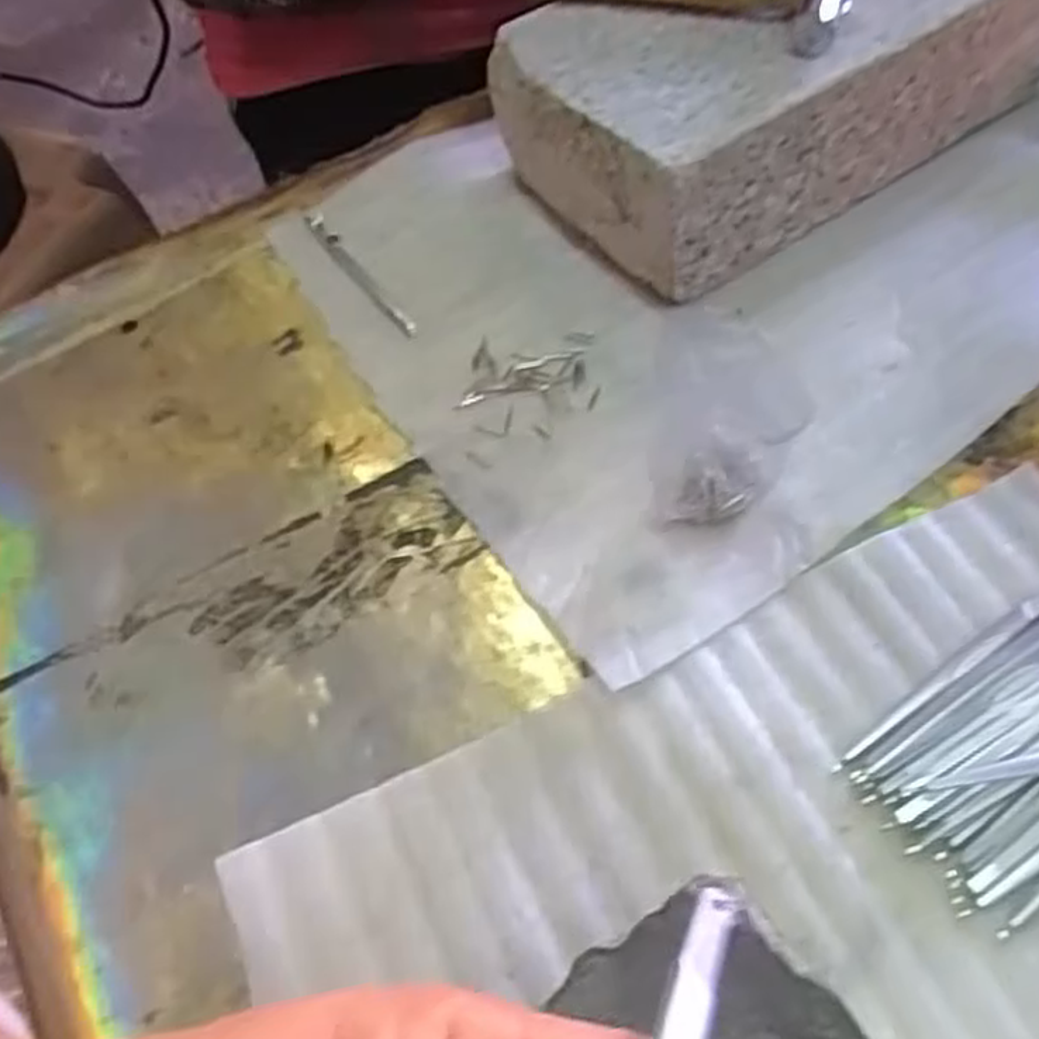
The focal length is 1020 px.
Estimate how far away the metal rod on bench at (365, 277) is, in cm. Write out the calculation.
Endpoints: (306, 213), (412, 337)
Real size ≈ 7.8 cm
Size in the image = √((412 - 306)² + (337 - 213)²) = 163 px
Distance = focal length · real size / size in the image = 1020 · 7.8 / 163 = 48.8 cm
